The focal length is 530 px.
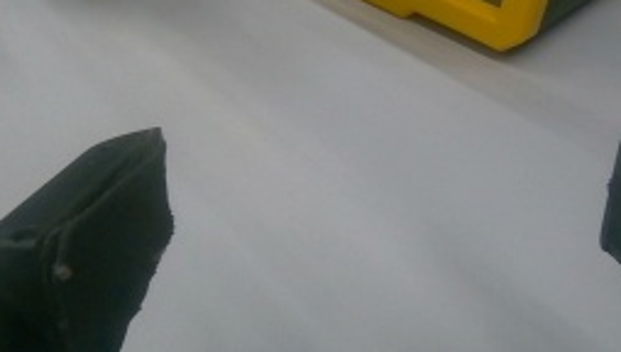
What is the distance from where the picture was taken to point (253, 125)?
0.24 m

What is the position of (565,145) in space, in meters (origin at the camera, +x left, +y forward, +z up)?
(-0.117, 0.237, 0.014)

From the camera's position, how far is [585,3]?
1.104ft

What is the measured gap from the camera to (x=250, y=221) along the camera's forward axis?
0.671 feet

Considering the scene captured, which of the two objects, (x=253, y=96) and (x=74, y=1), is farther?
(x=74, y=1)

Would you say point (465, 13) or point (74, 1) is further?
point (74, 1)

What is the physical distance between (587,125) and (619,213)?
186 mm

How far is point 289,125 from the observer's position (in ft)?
0.80

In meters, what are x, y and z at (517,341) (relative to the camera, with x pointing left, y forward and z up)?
(-0.066, 0.171, -0.052)

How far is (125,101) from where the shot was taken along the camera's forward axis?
0.26m

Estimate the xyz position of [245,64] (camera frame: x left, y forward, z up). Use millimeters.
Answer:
(34, 279, 59)

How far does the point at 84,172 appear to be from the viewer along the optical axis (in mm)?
78

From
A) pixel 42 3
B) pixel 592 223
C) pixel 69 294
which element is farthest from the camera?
pixel 42 3

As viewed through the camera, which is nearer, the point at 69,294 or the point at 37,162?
the point at 69,294

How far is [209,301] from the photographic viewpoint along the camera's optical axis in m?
0.18

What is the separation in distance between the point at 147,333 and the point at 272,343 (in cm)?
3.9

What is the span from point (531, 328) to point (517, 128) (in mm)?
105

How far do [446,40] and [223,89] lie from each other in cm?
13.2

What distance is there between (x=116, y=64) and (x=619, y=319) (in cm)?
25.1

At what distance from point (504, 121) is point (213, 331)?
16.3 centimetres

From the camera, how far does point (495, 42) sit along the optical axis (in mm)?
276

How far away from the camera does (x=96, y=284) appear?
0.07 m

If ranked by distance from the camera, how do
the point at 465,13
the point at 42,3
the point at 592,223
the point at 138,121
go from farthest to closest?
the point at 42,3 > the point at 465,13 > the point at 138,121 > the point at 592,223
